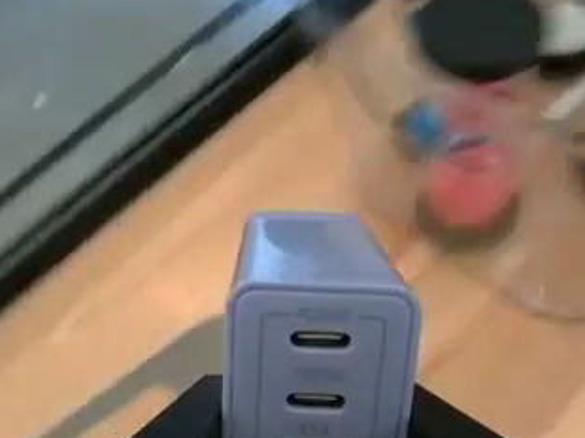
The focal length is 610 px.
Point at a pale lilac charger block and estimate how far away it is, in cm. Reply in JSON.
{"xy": [317, 376], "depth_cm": 8.8}
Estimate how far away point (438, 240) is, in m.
0.285
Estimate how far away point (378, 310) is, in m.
0.085
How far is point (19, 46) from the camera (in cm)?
216.9
